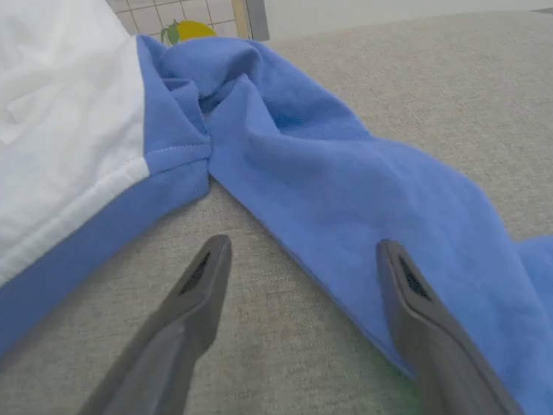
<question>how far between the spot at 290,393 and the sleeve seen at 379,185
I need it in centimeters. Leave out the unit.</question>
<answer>7.6</answer>
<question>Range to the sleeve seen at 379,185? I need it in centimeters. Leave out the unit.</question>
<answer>13.1</answer>
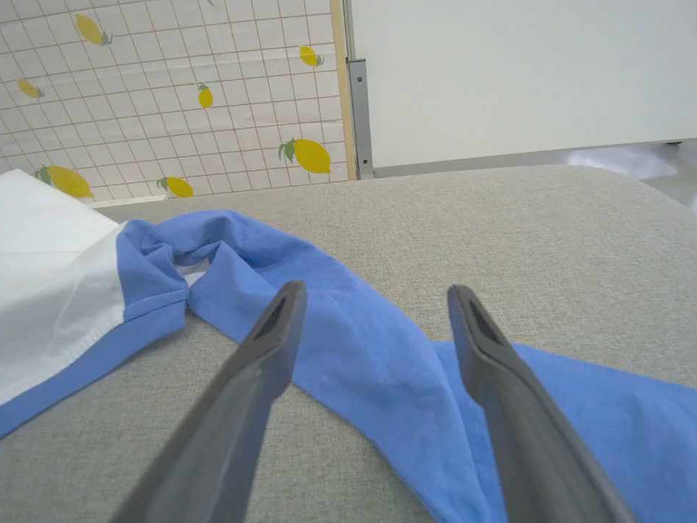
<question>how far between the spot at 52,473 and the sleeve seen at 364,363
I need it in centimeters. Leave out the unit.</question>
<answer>14.3</answer>
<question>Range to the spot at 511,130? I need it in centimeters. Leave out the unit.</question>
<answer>99.7</answer>
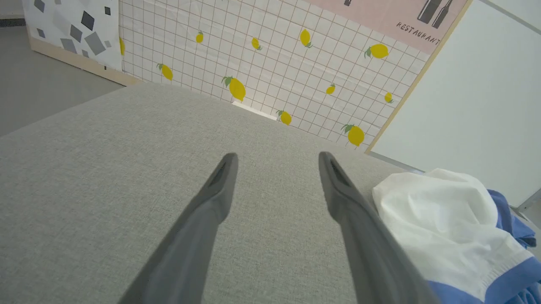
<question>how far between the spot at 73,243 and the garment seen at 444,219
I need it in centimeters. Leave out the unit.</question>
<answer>38.7</answer>
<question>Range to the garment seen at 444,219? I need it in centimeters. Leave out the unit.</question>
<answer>24.8</answer>
